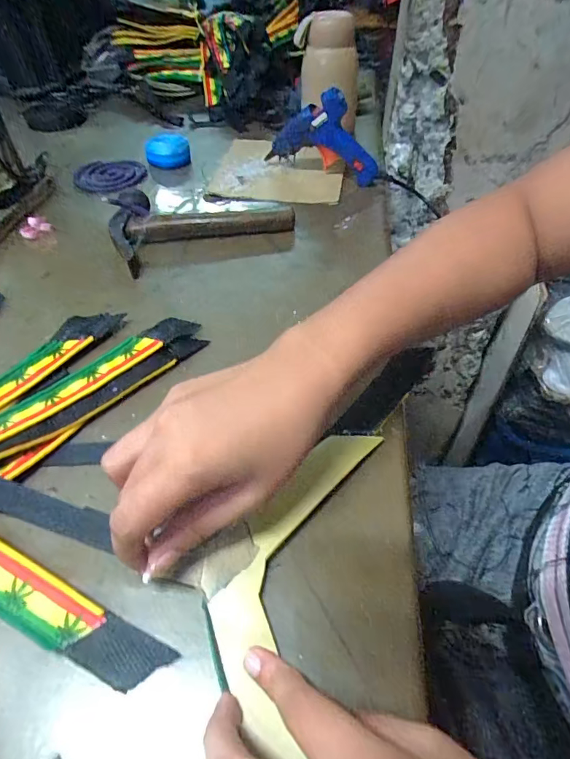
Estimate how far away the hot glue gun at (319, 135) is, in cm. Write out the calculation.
Edge pixels: (272, 142), (379, 172)
Actual size ≈ 12.7 cm
Size in the image = √((379 - 272)² + (172 - 142)²) = 111 px
Focal length ≈ 440 px
Distance = focal length · actual size / size in the image = 440 · 12.7 / 111 = 50.3 cm
